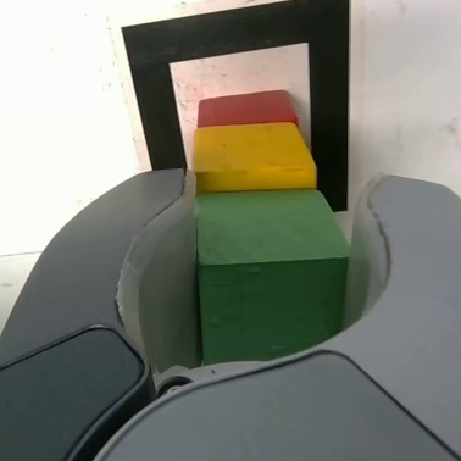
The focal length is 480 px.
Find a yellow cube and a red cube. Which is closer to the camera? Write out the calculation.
Yellow cube: pixel (238, 157), depth ≈ 15.8 cm
Red cube: pixel (271, 105), depth ≈ 20.4 cm
Compare the depths: 15.8 < 20.4
Closer to the camera: yellow cube
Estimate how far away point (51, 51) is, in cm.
21.1
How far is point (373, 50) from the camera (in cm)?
20.7
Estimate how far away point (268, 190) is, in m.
0.150
